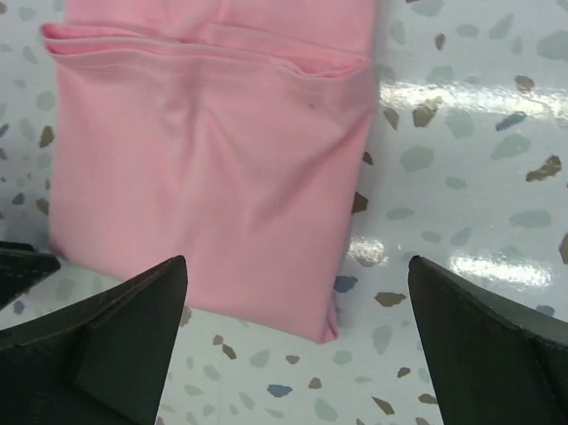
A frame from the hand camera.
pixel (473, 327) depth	0.092 m
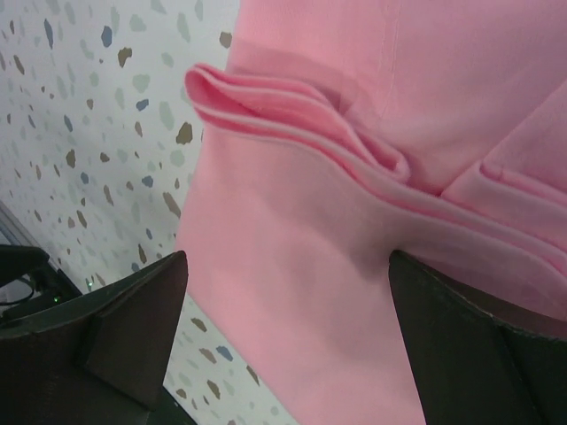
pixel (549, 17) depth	0.096 m
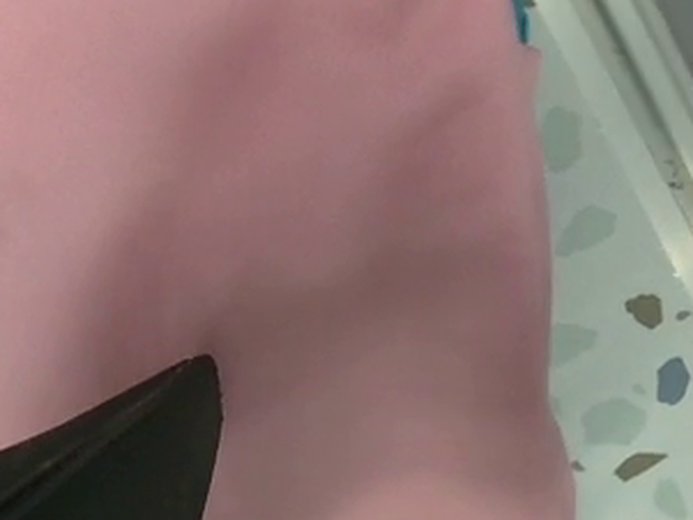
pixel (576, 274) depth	0.279 m
